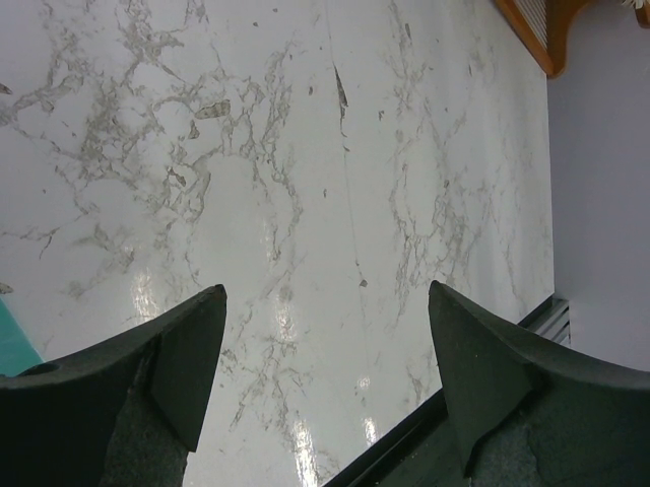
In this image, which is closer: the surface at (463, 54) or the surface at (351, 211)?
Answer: the surface at (351, 211)
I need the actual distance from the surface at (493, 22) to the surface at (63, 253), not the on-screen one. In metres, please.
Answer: 0.558 metres
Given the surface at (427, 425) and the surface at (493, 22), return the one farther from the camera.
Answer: the surface at (493, 22)
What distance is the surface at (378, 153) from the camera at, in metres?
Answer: 0.361 metres
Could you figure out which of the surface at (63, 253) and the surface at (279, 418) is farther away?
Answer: the surface at (279, 418)
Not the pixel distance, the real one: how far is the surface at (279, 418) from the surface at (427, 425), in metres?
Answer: 0.215 metres
